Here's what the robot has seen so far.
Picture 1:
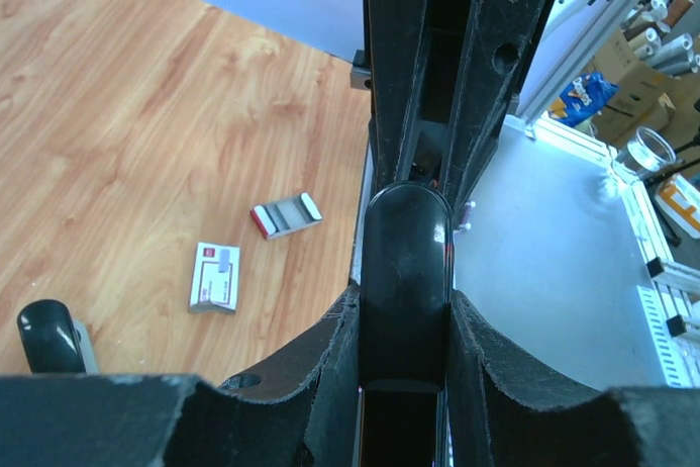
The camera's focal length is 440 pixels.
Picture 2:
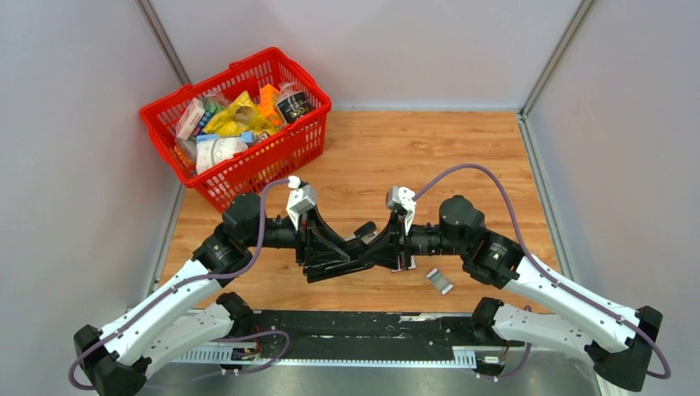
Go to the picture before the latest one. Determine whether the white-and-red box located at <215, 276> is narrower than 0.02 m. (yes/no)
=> No.
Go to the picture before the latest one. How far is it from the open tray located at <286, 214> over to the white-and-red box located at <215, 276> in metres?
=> About 0.111 m.
